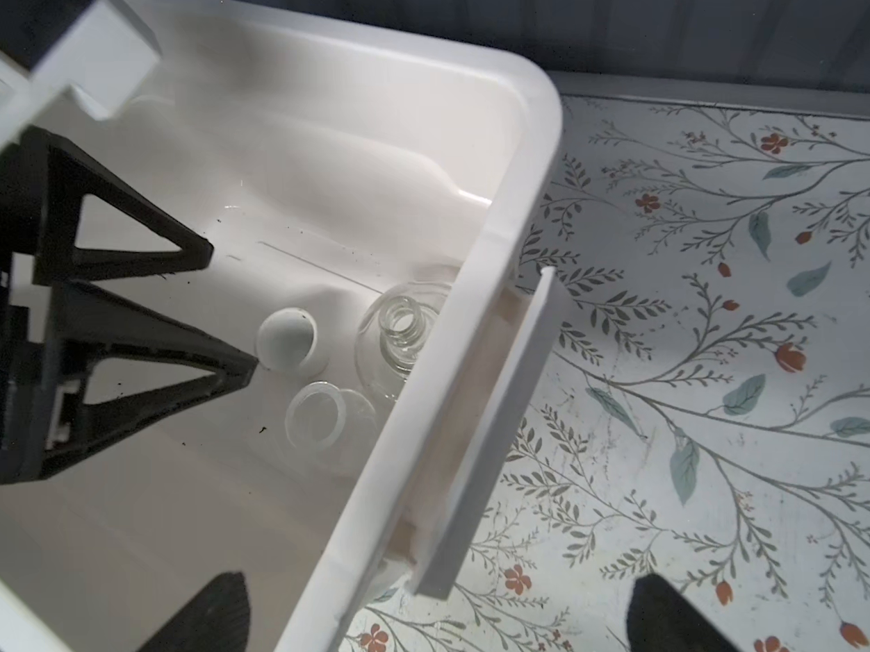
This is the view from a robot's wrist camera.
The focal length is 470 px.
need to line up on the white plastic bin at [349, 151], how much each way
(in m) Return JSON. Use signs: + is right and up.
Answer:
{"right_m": -0.044, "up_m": 0.056}
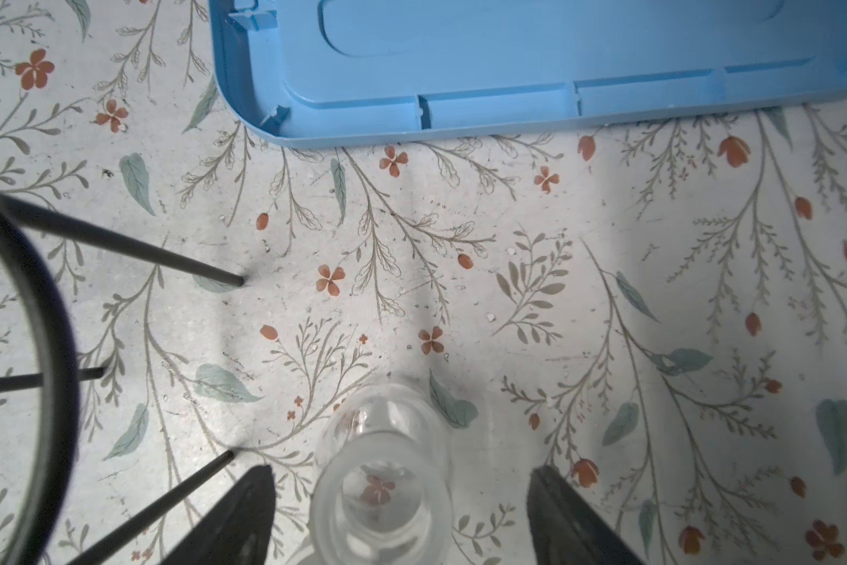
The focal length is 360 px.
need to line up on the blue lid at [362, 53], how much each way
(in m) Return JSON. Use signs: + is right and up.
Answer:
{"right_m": -0.017, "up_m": 0.100}
